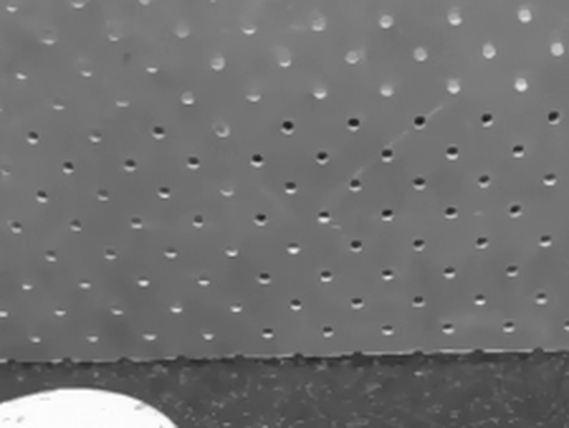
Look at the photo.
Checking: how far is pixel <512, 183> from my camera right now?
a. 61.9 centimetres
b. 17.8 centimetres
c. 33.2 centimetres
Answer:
c
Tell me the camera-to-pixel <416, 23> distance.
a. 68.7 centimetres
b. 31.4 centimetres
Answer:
b
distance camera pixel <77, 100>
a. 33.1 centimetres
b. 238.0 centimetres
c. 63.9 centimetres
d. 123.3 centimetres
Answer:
a
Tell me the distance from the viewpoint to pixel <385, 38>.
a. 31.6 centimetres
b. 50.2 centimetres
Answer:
a
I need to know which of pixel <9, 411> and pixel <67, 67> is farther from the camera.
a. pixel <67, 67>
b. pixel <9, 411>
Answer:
a
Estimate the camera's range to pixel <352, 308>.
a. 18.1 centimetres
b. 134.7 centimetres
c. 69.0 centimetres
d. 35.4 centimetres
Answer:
d
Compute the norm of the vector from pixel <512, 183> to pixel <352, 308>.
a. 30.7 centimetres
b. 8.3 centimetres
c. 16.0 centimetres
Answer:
b
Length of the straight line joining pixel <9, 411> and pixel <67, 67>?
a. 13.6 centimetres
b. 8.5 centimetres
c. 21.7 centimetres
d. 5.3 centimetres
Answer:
a
